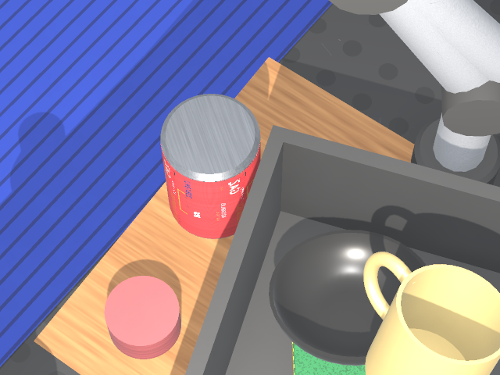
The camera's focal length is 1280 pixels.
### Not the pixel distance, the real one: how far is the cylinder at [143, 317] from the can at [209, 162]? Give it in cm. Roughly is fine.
13 centimetres

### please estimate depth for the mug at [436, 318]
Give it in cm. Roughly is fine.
89 centimetres

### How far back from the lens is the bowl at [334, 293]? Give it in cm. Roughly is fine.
97 centimetres

